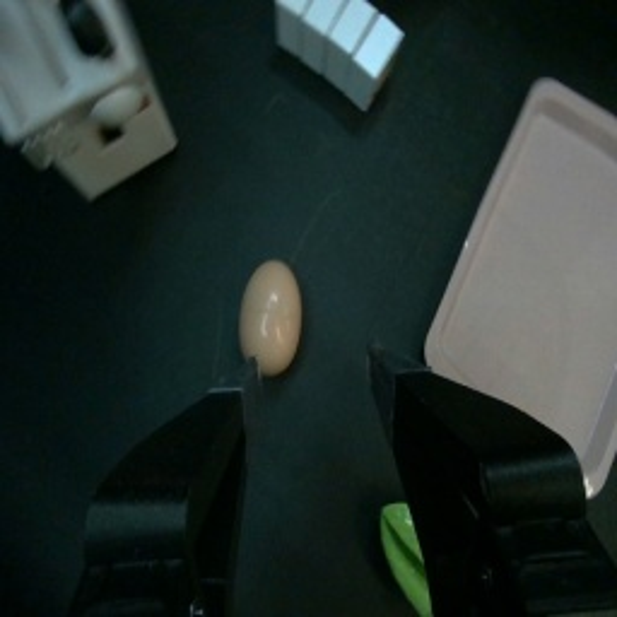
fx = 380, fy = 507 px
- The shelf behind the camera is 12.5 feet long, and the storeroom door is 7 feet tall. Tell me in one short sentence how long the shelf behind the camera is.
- The shelf is 12.5 feet long.
- Compute the depth of the spot at <596, 242> in camera coordinates. Reply in plain English.
- It's 27.9 centimetres away.
- Figure out whether the egg near <273, 314> or the spot at <237, 160> is nearer the camera. Reply in plain English.
- Looks like the egg near <273, 314>.
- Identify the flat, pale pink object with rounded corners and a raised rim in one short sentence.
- It is a tray.
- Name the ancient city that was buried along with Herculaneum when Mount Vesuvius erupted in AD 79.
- Pompeii
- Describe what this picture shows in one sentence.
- A black two-fingered gripper is above a dark surface holding a tan egg-shaped object, a pale pink tray, a row of white blocks, a bright green object and a boxy white object.
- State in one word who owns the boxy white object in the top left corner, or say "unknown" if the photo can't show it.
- Unknown
- What's the spatial distance between the egg near <273, 314> and the spot at <560, 181>? Reply in plain English.
- ~23.1 centimetres
